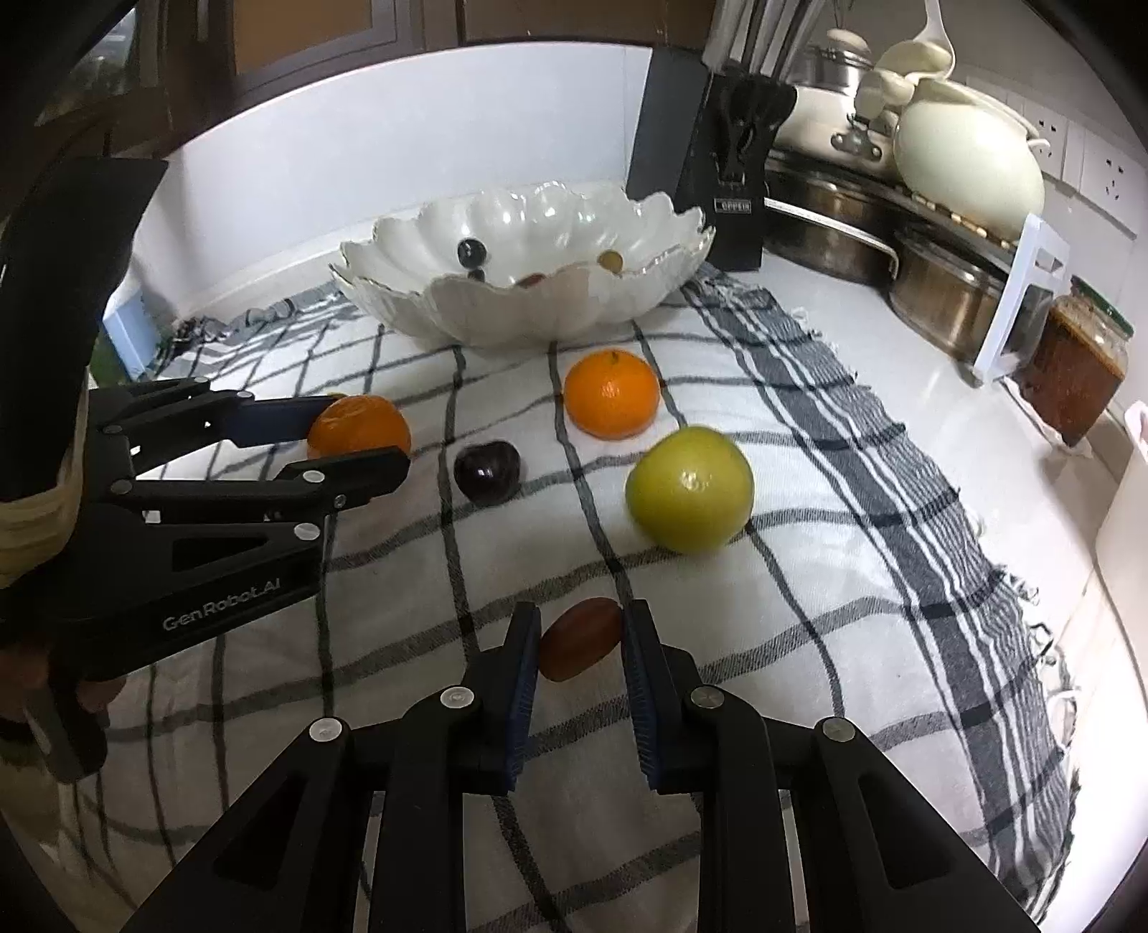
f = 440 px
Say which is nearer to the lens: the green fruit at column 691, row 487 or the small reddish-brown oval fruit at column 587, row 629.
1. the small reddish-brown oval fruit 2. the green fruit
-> 1. the small reddish-brown oval fruit
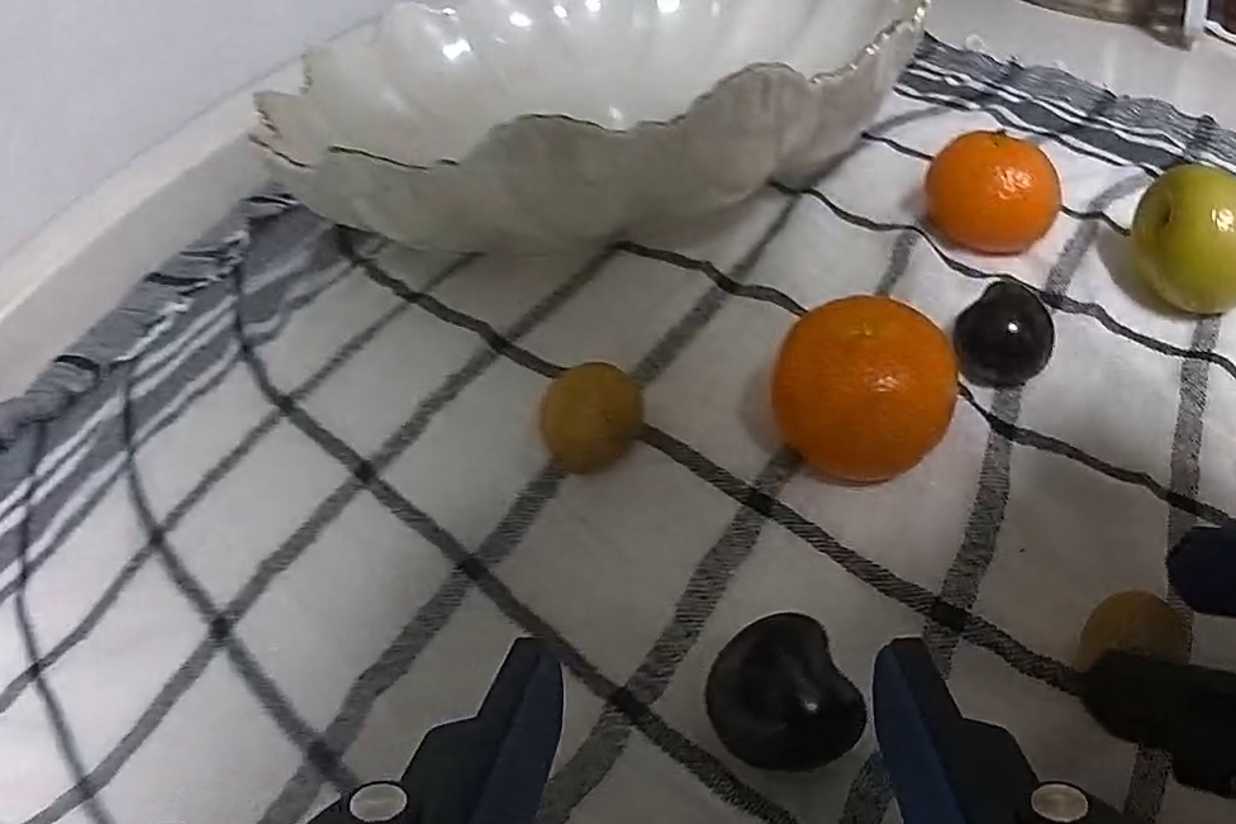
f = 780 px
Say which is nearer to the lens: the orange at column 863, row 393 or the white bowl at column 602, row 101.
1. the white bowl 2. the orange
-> 2. the orange
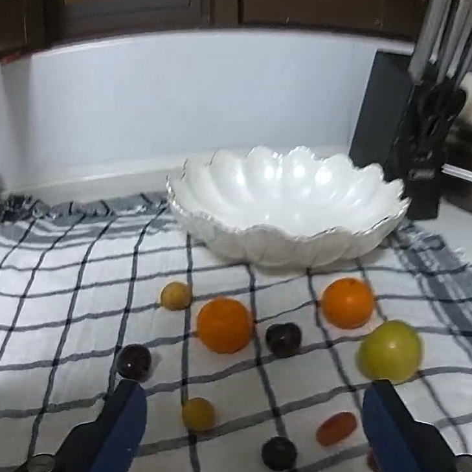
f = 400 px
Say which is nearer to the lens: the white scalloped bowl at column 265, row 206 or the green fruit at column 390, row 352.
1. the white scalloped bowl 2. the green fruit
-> 2. the green fruit
